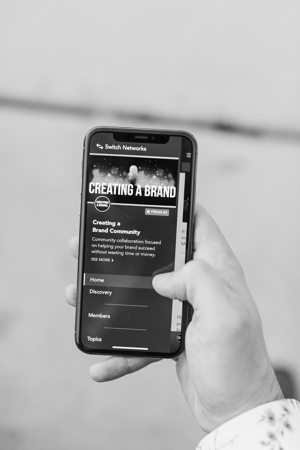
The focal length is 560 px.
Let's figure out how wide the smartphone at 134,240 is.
About 6.9 centimeters.

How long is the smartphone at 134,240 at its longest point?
About 14.2 centimeters.

